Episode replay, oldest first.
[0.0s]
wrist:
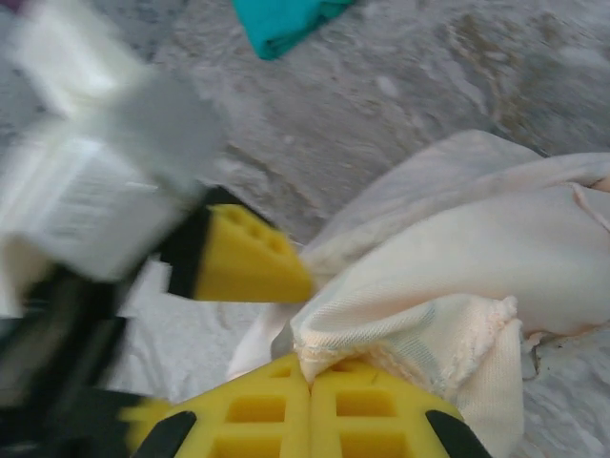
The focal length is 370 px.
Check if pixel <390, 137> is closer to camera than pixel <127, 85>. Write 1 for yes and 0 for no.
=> 0
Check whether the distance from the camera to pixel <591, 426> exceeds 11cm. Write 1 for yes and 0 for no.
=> 1
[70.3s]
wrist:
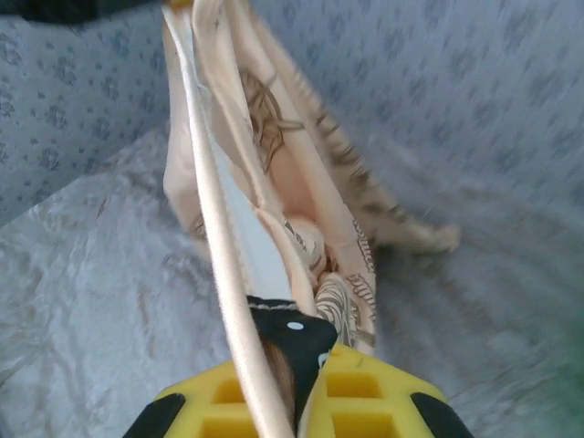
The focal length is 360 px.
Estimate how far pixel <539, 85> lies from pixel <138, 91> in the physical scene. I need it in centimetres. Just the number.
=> 73.0
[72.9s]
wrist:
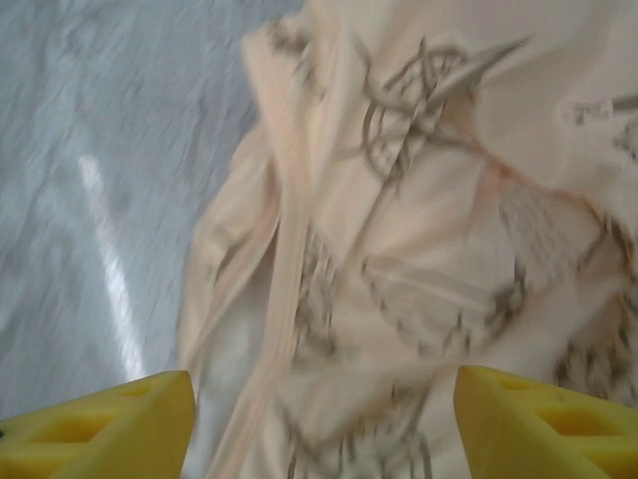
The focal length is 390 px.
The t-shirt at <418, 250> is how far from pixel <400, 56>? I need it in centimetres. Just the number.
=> 8.8
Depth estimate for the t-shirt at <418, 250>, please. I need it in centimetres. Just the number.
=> 18.2
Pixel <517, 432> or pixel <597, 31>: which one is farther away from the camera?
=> pixel <597, 31>
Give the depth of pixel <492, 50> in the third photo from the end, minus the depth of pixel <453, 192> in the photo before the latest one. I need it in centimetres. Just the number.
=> -26.5
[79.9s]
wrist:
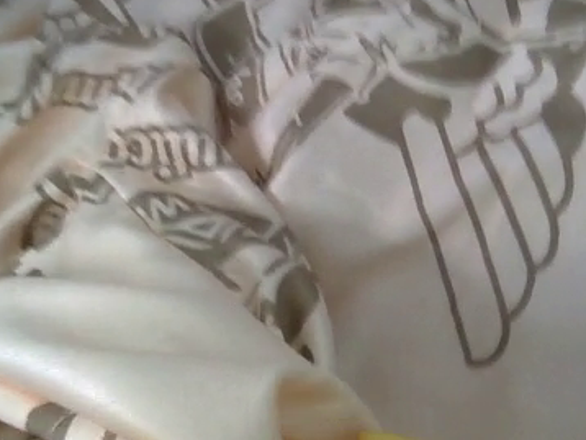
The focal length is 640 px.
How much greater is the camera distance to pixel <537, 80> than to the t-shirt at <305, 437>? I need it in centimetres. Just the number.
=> 5.7
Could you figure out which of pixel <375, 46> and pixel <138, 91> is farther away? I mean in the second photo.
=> pixel <138, 91>
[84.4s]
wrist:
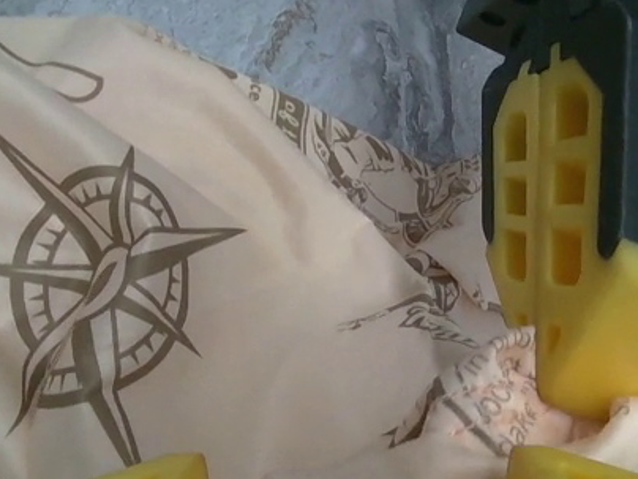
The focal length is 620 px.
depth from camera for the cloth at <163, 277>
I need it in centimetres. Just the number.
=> 18.3
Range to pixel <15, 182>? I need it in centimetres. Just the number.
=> 18.7
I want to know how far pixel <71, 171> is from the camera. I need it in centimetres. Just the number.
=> 18.6
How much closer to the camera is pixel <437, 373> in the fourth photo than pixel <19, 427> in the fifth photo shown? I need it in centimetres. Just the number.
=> 2.5
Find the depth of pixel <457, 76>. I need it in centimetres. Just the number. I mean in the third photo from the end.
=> 16.8
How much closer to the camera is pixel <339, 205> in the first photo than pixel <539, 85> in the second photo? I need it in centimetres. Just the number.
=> 13.3
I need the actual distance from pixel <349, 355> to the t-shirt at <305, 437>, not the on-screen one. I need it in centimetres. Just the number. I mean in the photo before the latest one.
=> 6.1
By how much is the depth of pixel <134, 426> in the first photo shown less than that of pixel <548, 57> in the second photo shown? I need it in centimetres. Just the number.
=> 35.5
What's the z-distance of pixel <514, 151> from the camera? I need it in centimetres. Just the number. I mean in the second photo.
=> 55.7
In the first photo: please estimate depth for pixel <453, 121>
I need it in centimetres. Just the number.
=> 31.6
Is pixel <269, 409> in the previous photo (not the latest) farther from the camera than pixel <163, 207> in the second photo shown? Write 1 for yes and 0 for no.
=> 0
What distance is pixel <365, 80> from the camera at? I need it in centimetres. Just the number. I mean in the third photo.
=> 16.9
